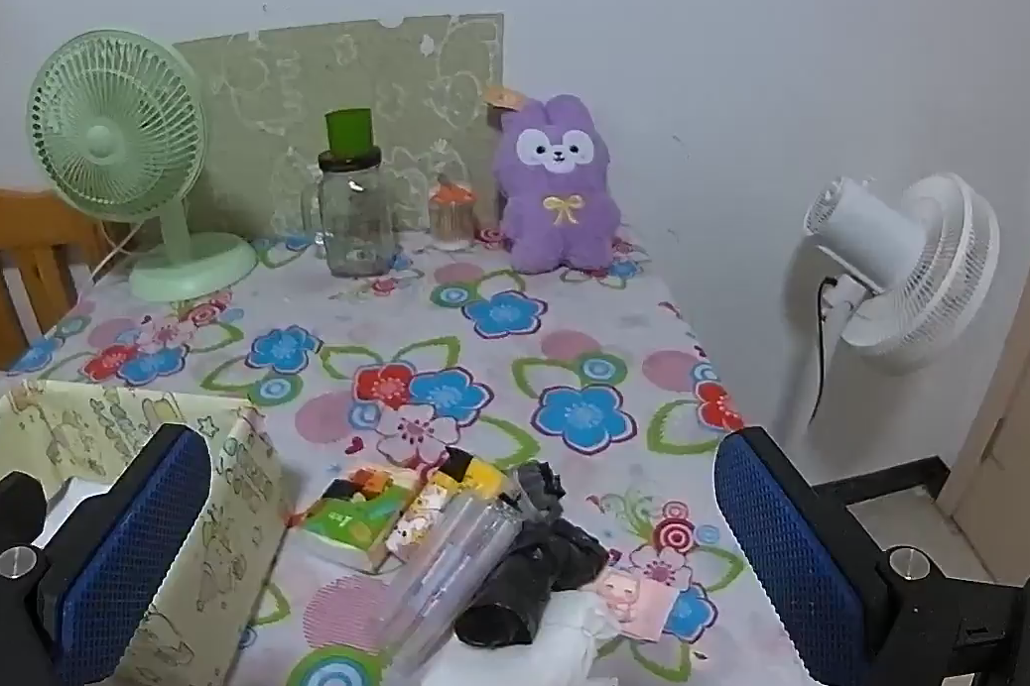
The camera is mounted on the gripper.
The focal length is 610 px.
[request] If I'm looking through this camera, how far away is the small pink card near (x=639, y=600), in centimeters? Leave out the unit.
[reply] 28.9
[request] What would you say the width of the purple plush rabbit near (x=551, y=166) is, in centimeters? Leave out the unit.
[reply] 12.1
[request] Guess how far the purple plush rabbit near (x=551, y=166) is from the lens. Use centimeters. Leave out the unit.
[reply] 68.2
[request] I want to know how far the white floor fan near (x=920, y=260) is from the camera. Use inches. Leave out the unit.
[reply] 24.2
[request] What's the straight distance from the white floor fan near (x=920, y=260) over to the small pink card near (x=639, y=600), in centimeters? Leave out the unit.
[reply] 61.1
